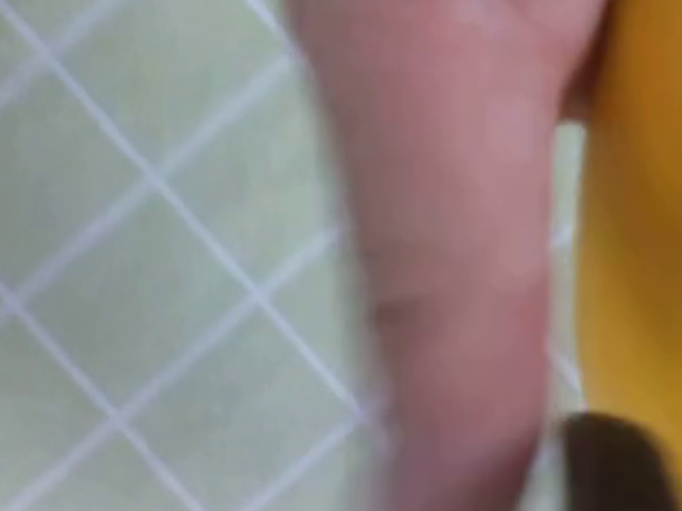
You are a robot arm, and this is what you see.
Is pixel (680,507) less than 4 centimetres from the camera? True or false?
False

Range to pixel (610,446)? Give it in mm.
103 millimetres

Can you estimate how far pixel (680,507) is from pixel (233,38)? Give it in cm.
28.7 centimetres

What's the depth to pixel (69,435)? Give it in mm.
366 millimetres

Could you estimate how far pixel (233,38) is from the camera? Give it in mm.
360 millimetres

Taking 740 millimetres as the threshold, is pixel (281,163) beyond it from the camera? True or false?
False

